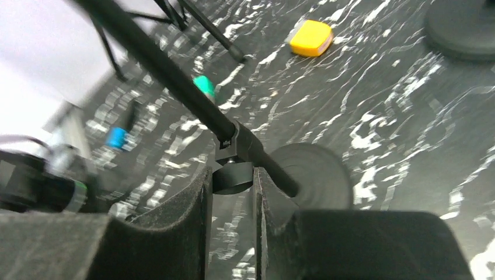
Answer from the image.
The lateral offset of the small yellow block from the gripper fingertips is 91mm right.
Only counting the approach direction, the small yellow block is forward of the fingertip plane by 225mm.
